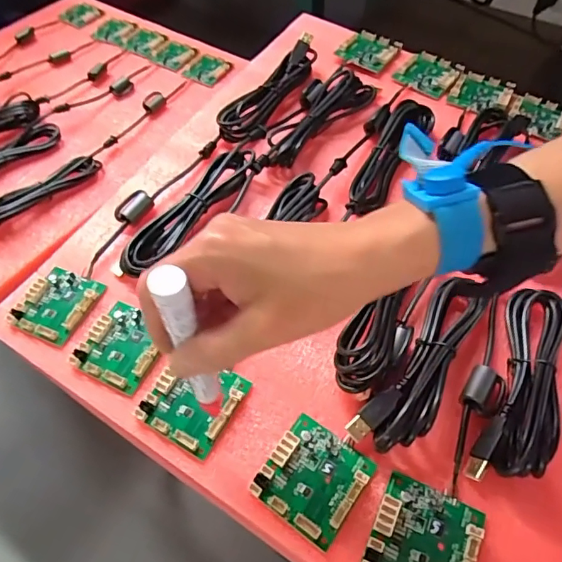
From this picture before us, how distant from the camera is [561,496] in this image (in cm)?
30.7

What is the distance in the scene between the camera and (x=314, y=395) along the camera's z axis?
32.8 cm

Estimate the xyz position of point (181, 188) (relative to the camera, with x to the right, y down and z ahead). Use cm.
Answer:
(-9.2, -8.6, 45.1)

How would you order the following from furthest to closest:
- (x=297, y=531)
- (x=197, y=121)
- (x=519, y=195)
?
(x=197, y=121) → (x=297, y=531) → (x=519, y=195)

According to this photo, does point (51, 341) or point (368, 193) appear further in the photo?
point (368, 193)

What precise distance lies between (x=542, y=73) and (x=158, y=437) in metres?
1.317

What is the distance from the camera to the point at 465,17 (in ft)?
3.526

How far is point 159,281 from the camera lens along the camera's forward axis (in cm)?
18.5

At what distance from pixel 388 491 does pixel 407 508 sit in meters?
0.014

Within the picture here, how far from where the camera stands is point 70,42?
0.779m

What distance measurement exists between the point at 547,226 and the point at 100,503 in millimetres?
966

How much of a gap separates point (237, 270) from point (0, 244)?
46.9 centimetres

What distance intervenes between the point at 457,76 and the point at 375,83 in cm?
8.9

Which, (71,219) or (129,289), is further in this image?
(71,219)

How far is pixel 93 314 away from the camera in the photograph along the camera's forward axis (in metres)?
0.379

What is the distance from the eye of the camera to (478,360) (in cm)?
34.7

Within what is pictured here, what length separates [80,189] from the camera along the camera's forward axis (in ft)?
1.929

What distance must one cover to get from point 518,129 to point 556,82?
38.10 inches

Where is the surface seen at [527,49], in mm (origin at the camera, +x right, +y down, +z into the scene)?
(588, -551, 1152)

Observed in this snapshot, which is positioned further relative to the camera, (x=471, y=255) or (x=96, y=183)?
(x=96, y=183)

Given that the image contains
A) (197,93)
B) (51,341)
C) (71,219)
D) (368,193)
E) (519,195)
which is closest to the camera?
(519,195)

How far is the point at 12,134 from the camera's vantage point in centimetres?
62.7

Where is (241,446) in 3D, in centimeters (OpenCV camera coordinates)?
(-2.6, 10.7, 31.3)
